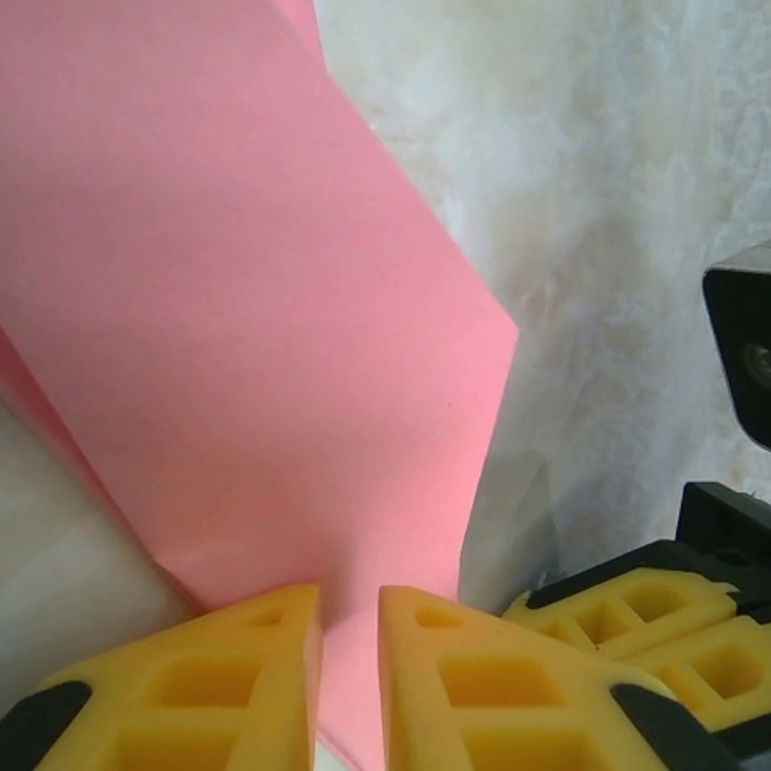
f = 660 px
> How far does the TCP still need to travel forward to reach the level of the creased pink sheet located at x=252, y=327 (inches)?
Around 0.3 in.
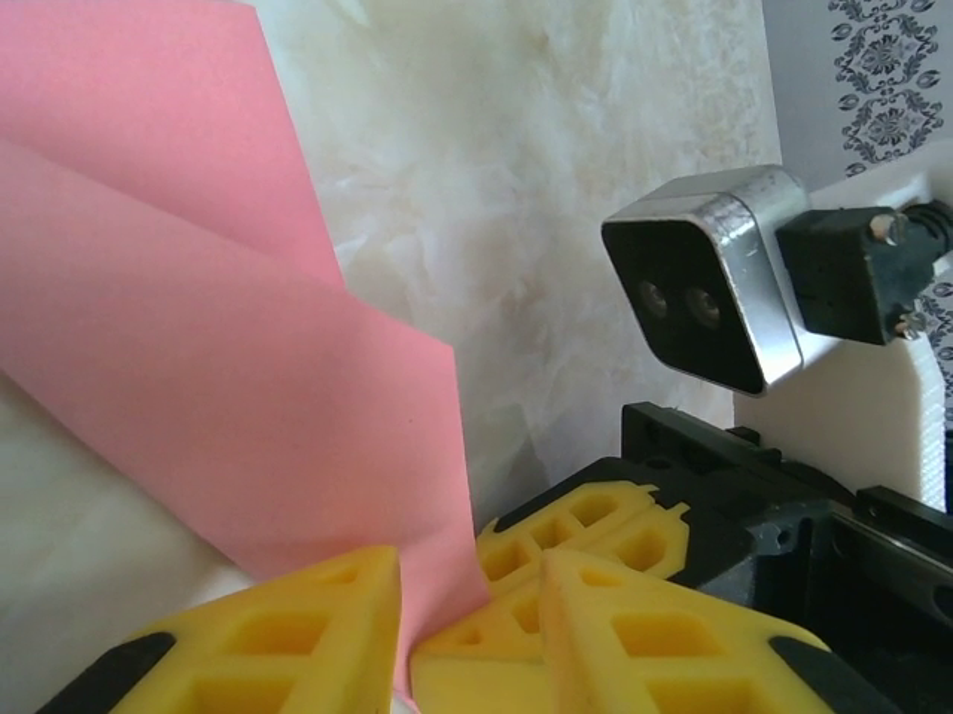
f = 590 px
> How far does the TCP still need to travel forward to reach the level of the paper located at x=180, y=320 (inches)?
Around 0.4 in.
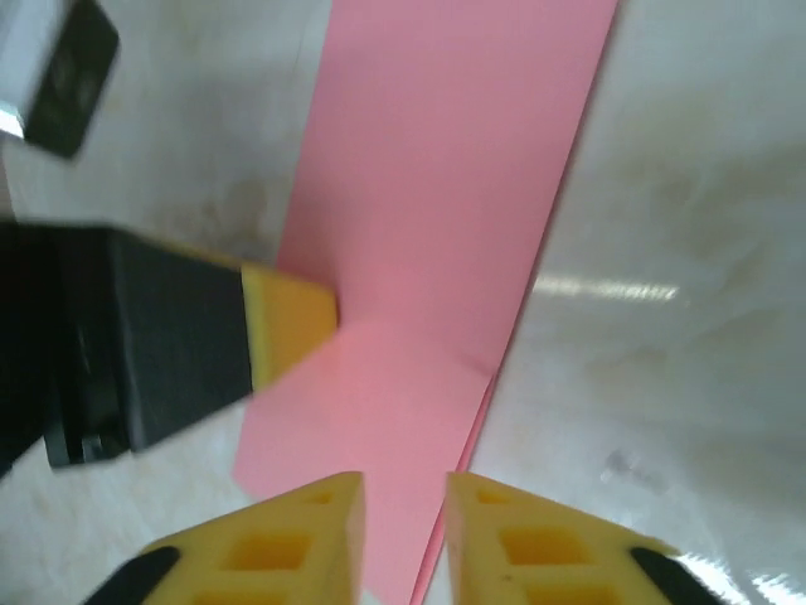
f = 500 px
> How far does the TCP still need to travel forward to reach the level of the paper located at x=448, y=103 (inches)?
Around 3.4 in.
